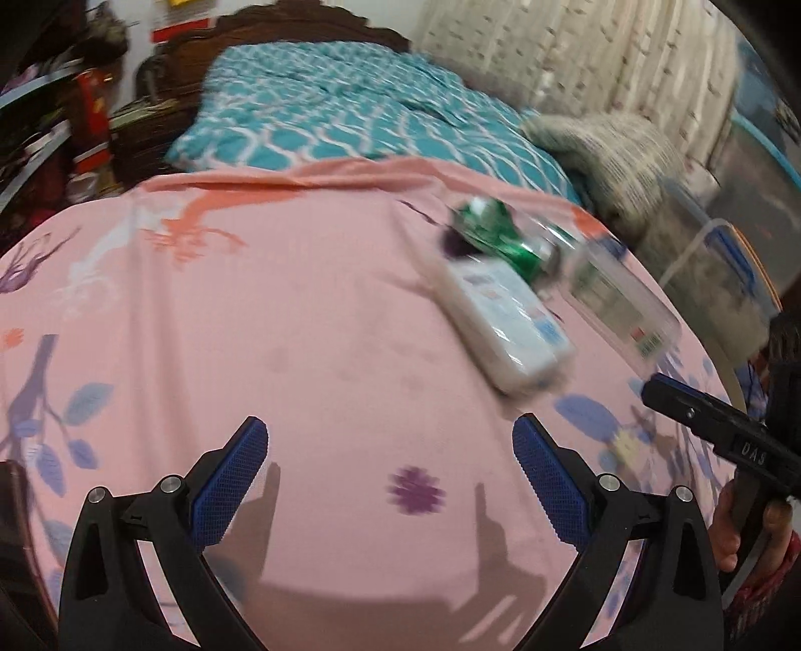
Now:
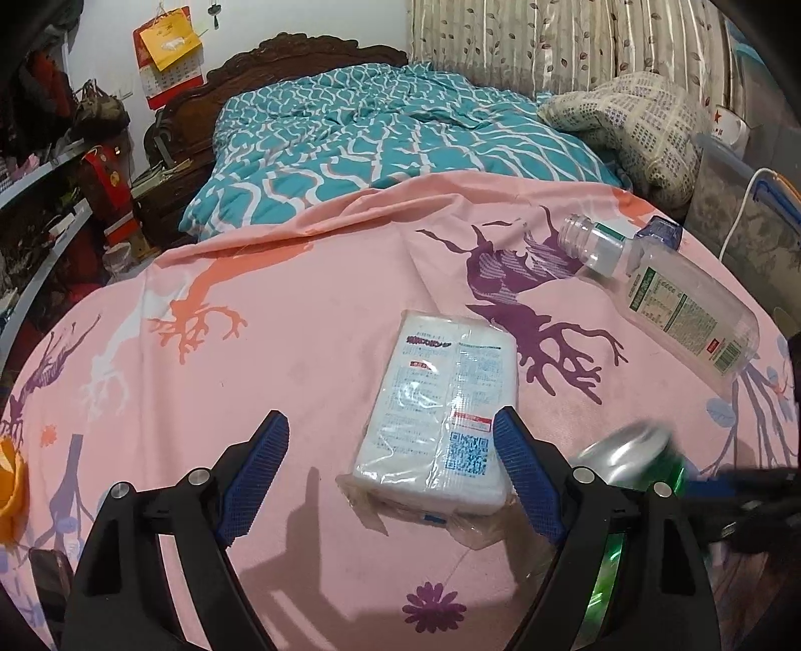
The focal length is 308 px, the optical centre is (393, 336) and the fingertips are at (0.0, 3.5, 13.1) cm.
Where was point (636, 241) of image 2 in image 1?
[585, 246]
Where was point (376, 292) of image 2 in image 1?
[364, 239]
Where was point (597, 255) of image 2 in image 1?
[550, 250]
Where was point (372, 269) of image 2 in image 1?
[360, 222]
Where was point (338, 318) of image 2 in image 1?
[331, 253]
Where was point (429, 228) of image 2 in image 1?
[409, 201]
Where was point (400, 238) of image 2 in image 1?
[387, 203]
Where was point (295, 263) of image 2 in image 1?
[290, 206]
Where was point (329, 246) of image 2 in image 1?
[321, 197]
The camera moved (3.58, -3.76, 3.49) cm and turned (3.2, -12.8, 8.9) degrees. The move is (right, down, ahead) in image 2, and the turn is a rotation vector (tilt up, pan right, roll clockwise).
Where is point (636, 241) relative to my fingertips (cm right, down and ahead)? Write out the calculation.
Match in image 1: (585, 246)
Lens distortion: too large to triangulate
Depth by eye ≈ 17.9 cm
Right of the camera ≈ 19.4 cm
Down from the camera ≈ -7.6 cm
From the fingertips = (right, down, depth) - fingertips = (19.4, -7.6, 17.9) - (0.0, 3.5, 13.1) = (19.4, -11.1, 4.8) cm
Between the fingers? no
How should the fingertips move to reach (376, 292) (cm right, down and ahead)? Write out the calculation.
Match in image 1: (364, 239)
Lens distortion: small
Corrected for the turn = (364, 239) rotated by (-3.2, 12.8, -8.9) degrees = (420, 258)
Disparity in x = 420 - 376 = 44 px
Pixels from centre = 420 - 393 = 27 px
Depth = (focal length · move right - pixels from centre · move ahead) / disparity = (308 · 3.58 - 27 · 3.49) / 44 = (1102.64 - 94.23) / 44 = 1008.41 / 44 = 22.9 cm
Right of the camera = (x - centre x) · depth / focal length = (376 - 393) · 22.9 / 308 = -1.3 cm
Down from the camera = (y - centre y) · depth / focal length = (292 - 336) · 22.9 / 308 = -3.3 cm
From the fingertips = (right, down, depth) - fingertips = (-1.3, -3.3, 22.9) - (0.0, 3.5, 13.1) = (-1.3, -6.8, 9.8) cm
Between the fingers? no
